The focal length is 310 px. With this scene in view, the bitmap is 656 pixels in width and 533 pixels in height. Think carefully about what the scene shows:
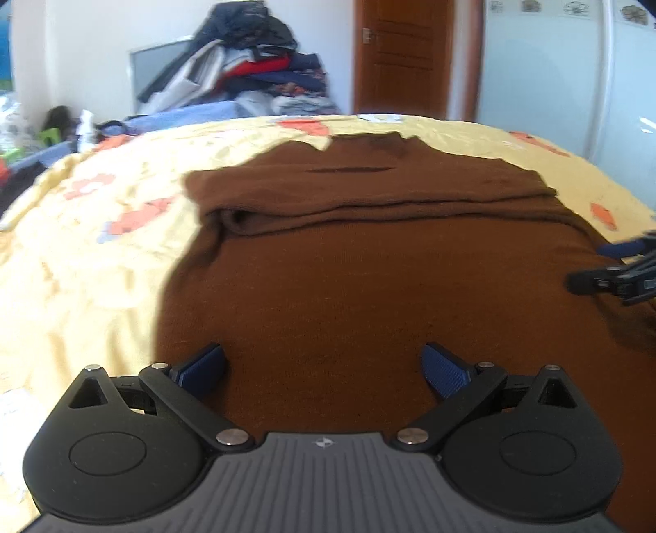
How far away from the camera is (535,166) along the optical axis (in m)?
0.417

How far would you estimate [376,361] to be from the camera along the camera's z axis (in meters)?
0.140

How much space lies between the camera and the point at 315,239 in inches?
8.45

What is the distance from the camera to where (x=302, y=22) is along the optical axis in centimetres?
167.6

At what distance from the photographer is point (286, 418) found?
11.8 cm

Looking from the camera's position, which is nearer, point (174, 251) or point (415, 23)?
point (174, 251)

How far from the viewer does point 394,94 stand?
83.44 inches

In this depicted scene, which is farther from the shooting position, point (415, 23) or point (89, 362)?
point (415, 23)

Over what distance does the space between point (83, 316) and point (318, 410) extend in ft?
0.533

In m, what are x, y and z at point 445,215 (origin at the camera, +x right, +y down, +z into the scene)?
(0.105, -0.050, 0.245)

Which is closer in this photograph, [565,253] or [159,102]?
[565,253]

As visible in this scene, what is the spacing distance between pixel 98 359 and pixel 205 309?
72 mm

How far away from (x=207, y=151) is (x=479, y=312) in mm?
405

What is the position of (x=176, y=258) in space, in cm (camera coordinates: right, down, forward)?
(-10.6, -1.1, 20.3)

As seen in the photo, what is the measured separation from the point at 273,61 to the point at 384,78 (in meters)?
0.971

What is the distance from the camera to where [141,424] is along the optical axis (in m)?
0.057

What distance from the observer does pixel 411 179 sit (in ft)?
0.955

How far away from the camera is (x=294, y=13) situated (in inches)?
63.82

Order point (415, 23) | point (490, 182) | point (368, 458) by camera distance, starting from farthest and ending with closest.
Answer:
point (415, 23)
point (490, 182)
point (368, 458)

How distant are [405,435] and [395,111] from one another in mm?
2606

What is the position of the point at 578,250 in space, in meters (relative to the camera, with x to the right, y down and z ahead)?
(0.230, -0.022, 0.205)

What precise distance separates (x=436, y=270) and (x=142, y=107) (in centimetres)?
238.3

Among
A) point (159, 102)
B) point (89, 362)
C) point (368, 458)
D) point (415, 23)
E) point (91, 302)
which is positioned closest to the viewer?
point (368, 458)
